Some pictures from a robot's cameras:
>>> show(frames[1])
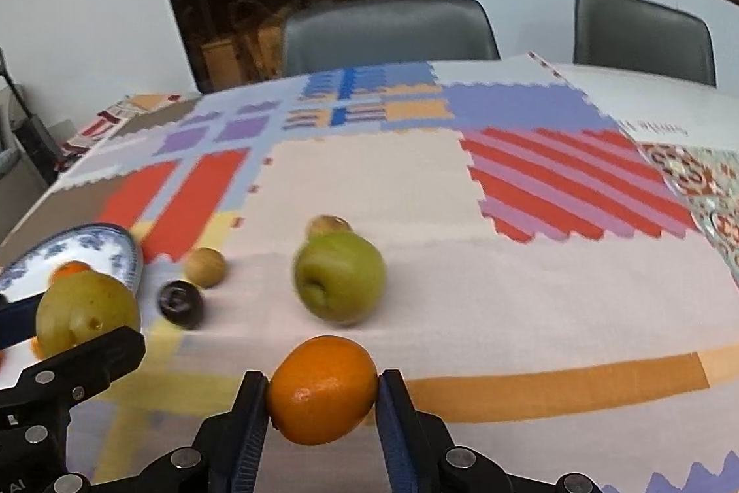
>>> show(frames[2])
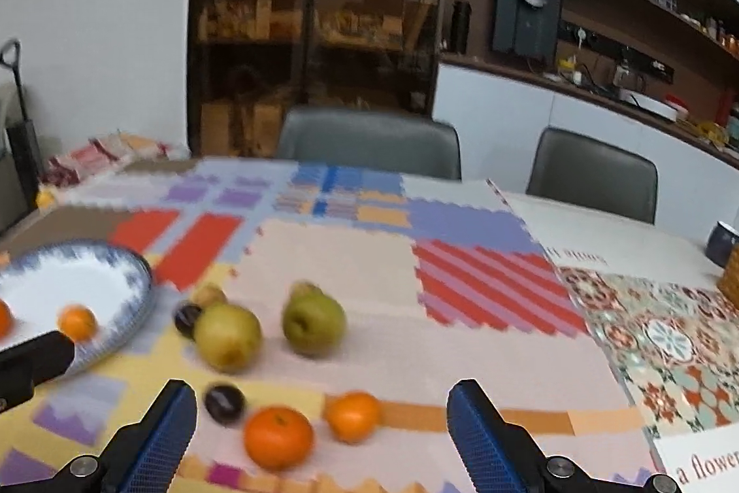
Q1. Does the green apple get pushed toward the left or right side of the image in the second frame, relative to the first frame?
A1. Left

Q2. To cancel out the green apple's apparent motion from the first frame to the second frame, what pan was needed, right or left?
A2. Left

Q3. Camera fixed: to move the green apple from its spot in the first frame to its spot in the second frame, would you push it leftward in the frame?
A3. Yes

